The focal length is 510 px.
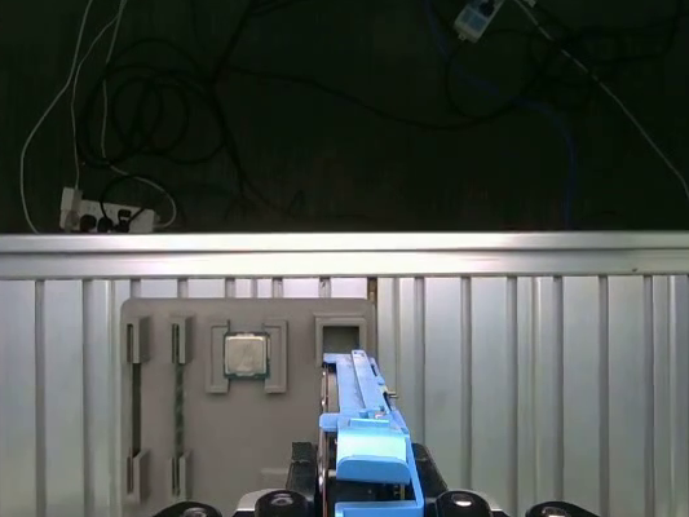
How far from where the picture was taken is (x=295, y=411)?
0.418 meters

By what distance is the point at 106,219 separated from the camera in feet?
4.041

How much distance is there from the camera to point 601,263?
0.443m

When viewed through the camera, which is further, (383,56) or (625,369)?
(383,56)

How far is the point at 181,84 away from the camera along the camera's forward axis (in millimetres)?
1264

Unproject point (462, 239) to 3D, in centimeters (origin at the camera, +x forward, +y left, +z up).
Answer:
(43.8, -10.0, 1.6)

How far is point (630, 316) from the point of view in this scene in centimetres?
44.4

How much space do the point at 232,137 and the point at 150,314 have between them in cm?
92.7

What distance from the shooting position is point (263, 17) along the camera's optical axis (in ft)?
4.167

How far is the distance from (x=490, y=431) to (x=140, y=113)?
3.797 ft

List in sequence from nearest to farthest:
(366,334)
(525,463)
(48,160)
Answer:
1. (366,334)
2. (525,463)
3. (48,160)

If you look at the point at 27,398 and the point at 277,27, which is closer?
the point at 27,398

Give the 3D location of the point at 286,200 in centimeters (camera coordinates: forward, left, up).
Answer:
(126.8, 14.4, 14.2)

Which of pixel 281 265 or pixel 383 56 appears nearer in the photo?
pixel 281 265

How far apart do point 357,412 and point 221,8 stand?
1336mm

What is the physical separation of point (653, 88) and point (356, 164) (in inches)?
31.02

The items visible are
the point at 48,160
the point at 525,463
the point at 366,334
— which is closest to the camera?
the point at 366,334

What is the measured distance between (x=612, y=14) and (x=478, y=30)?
1.139 ft

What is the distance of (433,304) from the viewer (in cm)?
43.6

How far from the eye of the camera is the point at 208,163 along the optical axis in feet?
4.144

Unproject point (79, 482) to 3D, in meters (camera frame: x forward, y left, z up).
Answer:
(0.419, 0.223, -0.189)

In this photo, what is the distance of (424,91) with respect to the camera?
1286 mm

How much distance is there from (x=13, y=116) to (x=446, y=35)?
110.1cm
